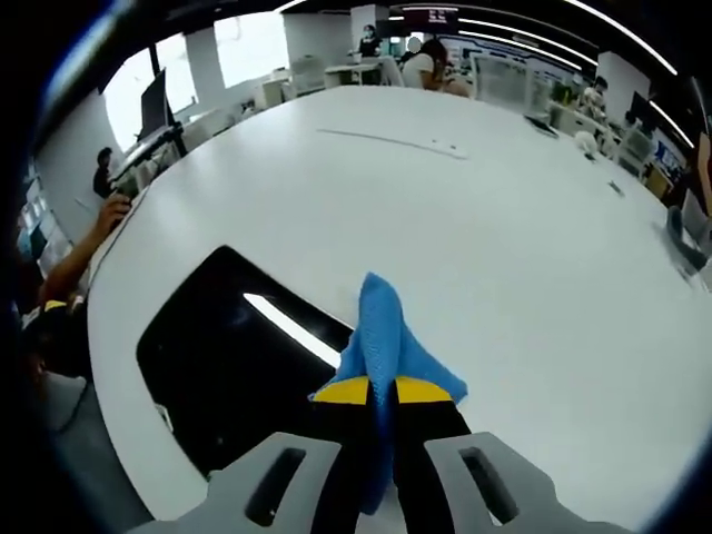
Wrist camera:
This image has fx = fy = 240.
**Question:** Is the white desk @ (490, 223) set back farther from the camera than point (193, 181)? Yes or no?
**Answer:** No.

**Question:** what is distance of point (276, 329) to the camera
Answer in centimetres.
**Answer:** 15.2

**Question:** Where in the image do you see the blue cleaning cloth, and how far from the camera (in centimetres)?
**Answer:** (384, 334), 11.7 cm

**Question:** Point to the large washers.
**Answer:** Not in the image.

